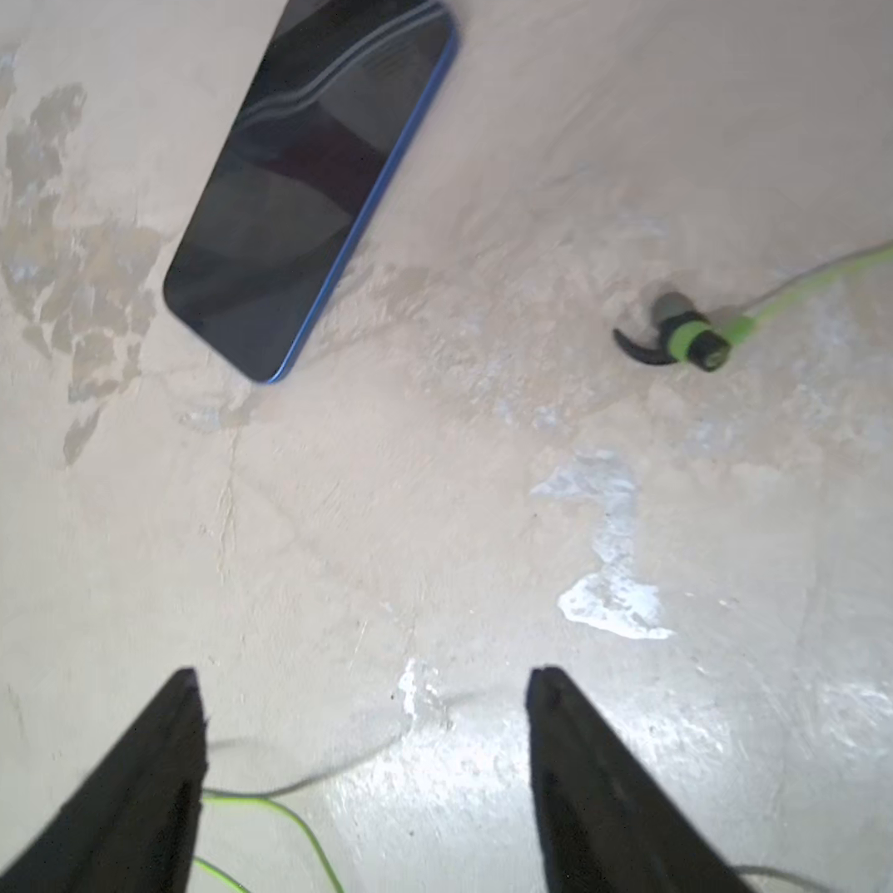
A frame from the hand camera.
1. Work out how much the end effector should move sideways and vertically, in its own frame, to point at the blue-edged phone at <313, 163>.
23 millimeters to the left / 63 millimeters up
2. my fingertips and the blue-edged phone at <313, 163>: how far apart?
188 millimeters
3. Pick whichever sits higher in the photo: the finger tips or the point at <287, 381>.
the point at <287, 381>
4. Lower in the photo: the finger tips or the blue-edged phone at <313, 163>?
the finger tips
